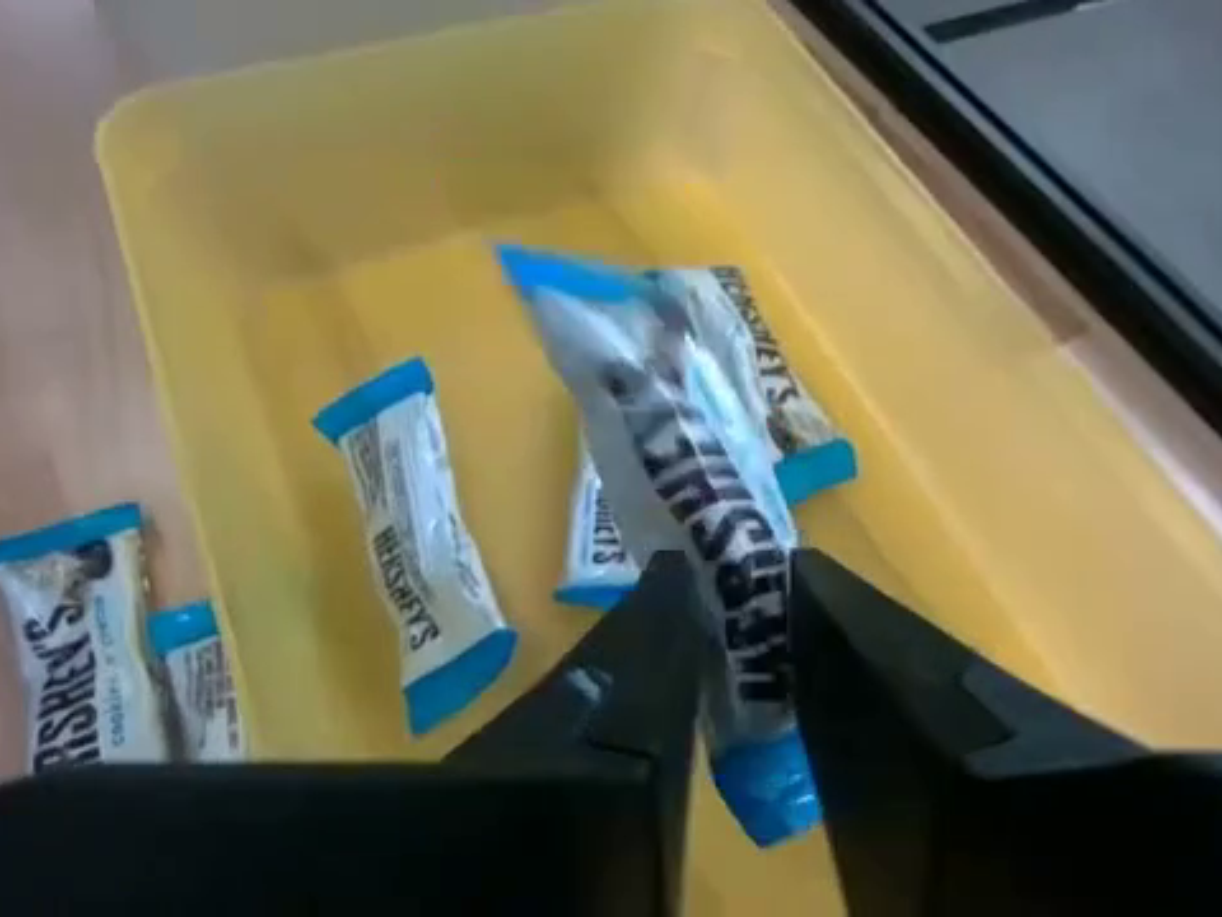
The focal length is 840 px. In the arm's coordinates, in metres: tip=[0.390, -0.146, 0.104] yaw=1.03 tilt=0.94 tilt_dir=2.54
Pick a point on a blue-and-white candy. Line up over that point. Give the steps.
Blue-and-white candy: pixel (663, 406)
Spot straight below the gripper: (758, 596)
Error right in the picture ≈ -0.013 m
Error up in the picture ≈ 0.029 m
Picture right, in the arm's axes = (cos(yaw), sin(yaw)) = (cos(1.03), sin(1.03)) = (0.515, 0.857)
Picture up, in the arm's axes = (-sin(yaw), cos(yaw)) = (-0.857, 0.515)
Move = error right × picture right + error up × picture up = -0.013 × (0.515, 0.857) + 0.029 × (-0.857, 0.515) = (-0.032, 0.004) m
New position = tip + move = (0.390, -0.146) + (-0.032, 0.004) = (0.358, -0.142) m
Length of the move = √((-0.032)² + 0.004²) = 0.032 m
Lined up before the move (within 0.02 m)? 0.032 ≥ 0.02, so no
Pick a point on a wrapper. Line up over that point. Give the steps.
Wrapper: pixel (744, 599)
Spot straight below the gripper: (758, 596)
Error right in the picture ≈ -0.002 m
Error up in the picture ≈ -0.001 m
Picture right, in the arm's axes = (cos(yaw), sin(yaw)) = (cos(1.03), sin(1.03)) = (0.515, 0.857)
Picture up, in the arm's axes = (-sin(yaw), cos(yaw)) = (-0.857, 0.515)
Move = error right × picture right + error up × picture up = -0.002 × (0.515, 0.857) + (-0.001) × (-0.857, 0.515) = (0.000, -0.002) m
New position = tip + move = (0.390, -0.146) + (0.000, -0.002) = (0.390, -0.148) m
Length of the move = √(0.000² + (-0.002)²) = 0.002 m
Lined up before the move (within 0.02 m)? 0.002 < 0.02, so yes
